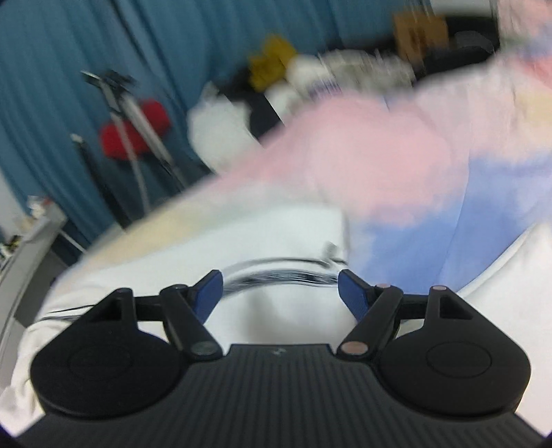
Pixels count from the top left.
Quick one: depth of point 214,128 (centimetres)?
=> 90.2
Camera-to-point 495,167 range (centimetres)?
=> 21.7
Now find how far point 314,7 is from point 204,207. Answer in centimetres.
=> 122.6
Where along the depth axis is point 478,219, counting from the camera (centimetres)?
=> 18.7
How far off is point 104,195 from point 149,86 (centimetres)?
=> 61.9
